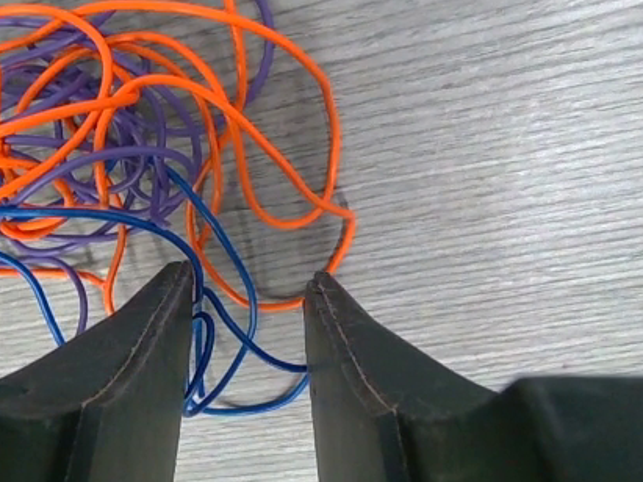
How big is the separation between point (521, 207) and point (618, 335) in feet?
0.146

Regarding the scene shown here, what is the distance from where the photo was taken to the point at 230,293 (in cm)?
16.0

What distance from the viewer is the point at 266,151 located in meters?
0.136

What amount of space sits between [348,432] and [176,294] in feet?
0.180

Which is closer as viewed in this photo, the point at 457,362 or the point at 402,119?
the point at 402,119

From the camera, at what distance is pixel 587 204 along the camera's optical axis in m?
0.151

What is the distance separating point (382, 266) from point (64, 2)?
0.326 ft

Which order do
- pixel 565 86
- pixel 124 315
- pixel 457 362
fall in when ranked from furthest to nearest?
pixel 457 362, pixel 565 86, pixel 124 315

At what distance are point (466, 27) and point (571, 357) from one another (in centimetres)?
9.0

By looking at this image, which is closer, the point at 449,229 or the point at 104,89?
the point at 104,89

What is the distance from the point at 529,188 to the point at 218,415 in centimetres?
10.4

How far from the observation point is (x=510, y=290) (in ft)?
0.526

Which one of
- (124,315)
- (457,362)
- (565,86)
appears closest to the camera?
(124,315)

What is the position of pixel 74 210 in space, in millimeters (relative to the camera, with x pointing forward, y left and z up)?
(132, 55, 7)

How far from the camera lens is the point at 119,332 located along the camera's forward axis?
0.321 feet

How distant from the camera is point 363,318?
0.363ft

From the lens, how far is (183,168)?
0.146 meters

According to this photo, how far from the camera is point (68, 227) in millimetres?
154

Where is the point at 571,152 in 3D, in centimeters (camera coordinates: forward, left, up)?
(14.6, -5.7, 2.1)

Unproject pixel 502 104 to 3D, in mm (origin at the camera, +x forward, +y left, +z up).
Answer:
(142, -41, 31)

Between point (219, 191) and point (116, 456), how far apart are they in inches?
3.36

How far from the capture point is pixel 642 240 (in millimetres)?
155

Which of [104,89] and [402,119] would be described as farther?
[402,119]
